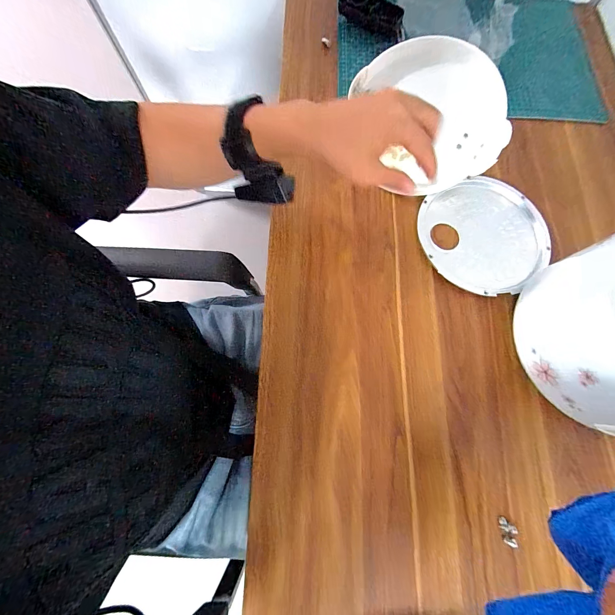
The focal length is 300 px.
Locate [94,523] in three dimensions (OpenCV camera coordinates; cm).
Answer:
(-21.4, 21.7, 29.6)

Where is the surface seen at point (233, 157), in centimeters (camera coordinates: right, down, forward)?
(-7.8, -15.8, 31.0)

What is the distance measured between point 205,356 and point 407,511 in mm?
331

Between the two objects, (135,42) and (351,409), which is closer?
(351,409)

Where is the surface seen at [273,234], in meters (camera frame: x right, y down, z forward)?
(-0.047, -0.100, 0.403)

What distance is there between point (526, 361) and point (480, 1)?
0.709m

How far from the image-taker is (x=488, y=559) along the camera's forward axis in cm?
31.0

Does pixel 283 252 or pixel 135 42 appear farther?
pixel 135 42

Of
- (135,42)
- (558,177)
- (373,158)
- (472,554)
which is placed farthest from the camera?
(135,42)

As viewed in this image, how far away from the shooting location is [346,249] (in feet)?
1.319

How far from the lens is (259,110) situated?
0.928ft

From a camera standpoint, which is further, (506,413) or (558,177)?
(558,177)

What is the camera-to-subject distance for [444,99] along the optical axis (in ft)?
1.323

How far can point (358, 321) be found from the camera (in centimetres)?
37.8

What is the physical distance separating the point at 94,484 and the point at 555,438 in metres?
0.512

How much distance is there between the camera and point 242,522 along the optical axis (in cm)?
43.8

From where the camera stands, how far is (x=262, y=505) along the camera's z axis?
0.312 metres

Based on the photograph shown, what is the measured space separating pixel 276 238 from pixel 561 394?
0.370 metres

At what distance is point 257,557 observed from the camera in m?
0.300

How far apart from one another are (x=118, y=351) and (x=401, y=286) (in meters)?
0.372

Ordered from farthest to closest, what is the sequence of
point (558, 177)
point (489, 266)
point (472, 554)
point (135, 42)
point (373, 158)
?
point (135, 42)
point (558, 177)
point (489, 266)
point (472, 554)
point (373, 158)

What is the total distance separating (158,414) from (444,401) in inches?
14.21

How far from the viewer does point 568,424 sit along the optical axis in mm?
336
